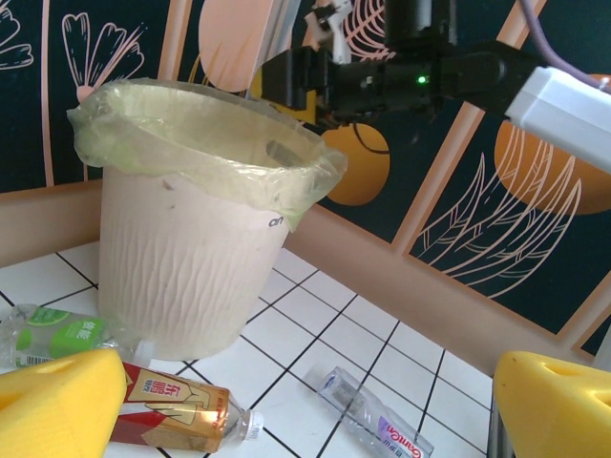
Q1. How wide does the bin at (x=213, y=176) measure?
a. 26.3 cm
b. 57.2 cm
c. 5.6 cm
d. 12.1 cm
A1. a. 26.3 cm

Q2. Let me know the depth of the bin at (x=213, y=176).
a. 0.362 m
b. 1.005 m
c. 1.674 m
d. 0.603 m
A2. a. 0.362 m

